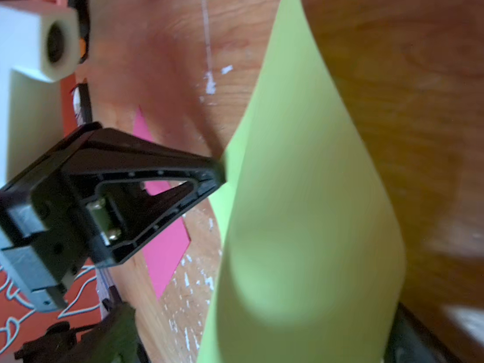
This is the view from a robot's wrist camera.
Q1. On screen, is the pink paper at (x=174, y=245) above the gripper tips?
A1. yes

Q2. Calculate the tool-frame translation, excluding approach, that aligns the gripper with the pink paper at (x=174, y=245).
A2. 0.078 metres left, 0.103 metres down

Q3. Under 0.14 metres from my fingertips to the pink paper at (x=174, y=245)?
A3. no

